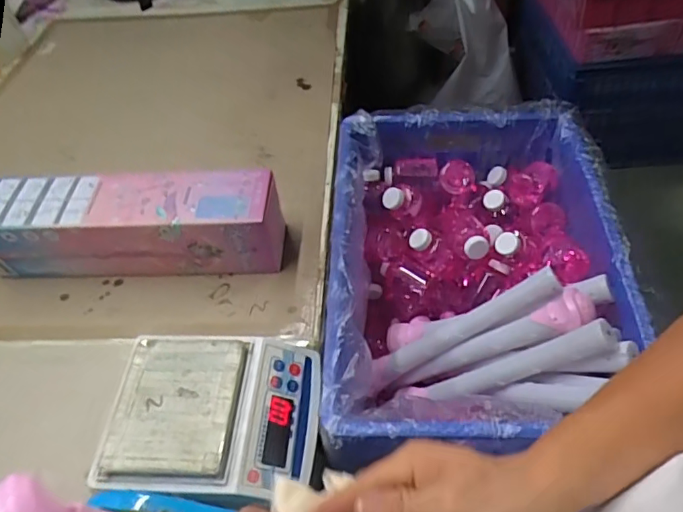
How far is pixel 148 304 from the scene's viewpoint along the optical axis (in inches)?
28.56

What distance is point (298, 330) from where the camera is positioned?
67.2 centimetres

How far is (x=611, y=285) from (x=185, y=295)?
0.565 m

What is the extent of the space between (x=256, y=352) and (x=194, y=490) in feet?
0.499

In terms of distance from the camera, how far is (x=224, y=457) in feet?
1.689

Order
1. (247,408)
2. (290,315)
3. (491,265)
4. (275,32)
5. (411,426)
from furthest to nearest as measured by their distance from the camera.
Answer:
1. (275,32)
2. (491,265)
3. (290,315)
4. (247,408)
5. (411,426)

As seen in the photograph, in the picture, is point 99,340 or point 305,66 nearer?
point 99,340

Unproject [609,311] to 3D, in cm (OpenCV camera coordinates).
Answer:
(32.3, 6.7, 60.3)

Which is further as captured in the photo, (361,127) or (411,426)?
(361,127)

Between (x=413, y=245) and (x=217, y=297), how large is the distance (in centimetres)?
29.6

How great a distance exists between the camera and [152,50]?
129.3 cm

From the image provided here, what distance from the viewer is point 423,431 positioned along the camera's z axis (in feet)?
1.595

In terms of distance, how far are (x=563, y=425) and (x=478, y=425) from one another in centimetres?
17.9

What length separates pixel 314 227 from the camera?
785mm

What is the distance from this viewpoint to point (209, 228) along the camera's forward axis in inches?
26.11

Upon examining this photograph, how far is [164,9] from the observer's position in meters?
1.389

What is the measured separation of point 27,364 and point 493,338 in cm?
60.4

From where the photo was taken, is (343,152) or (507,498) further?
(343,152)

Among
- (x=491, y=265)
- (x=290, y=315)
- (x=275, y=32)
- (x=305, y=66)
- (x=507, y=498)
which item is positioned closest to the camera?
(x=507, y=498)

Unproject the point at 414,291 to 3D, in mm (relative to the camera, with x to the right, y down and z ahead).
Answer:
(117, 57, 809)

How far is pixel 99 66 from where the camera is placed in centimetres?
128.6

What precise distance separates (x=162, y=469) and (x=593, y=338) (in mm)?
460

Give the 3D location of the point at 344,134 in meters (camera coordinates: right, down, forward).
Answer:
(0.005, -0.183, 0.764)
